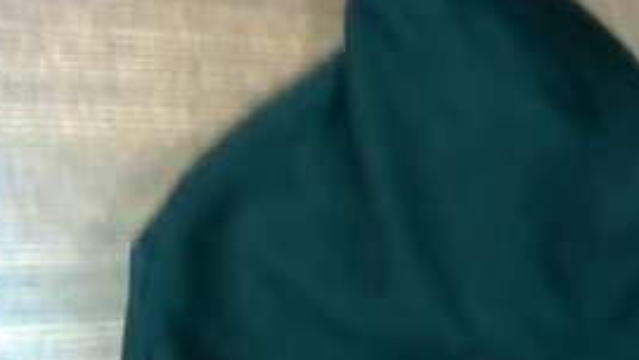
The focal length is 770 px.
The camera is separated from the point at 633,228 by 26.0 cm.
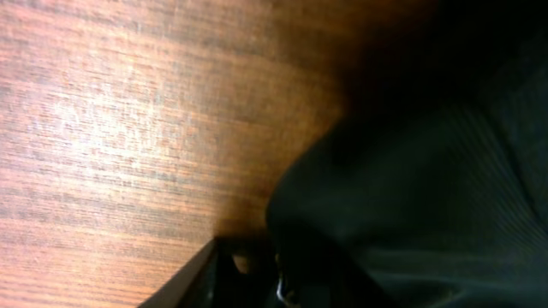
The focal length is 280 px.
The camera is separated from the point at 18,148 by 7.4 cm.
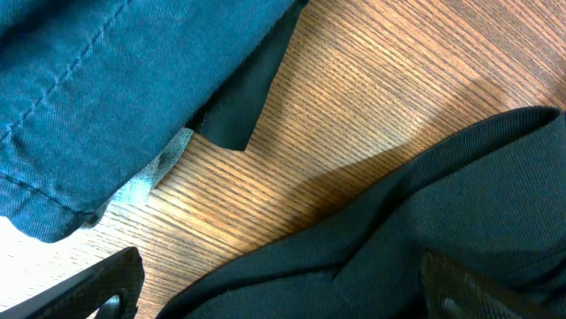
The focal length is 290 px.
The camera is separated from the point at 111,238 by 12.1 cm.
